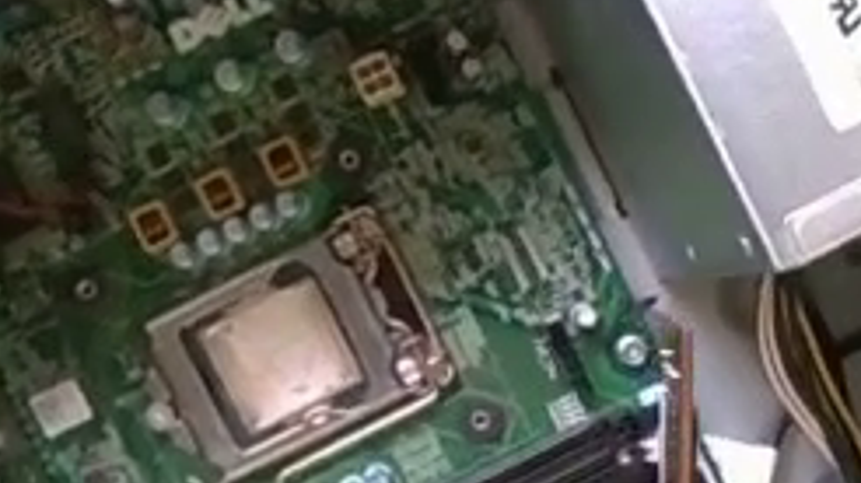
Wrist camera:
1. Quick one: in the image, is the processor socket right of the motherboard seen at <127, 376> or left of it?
right
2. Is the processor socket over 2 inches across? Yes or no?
Yes.
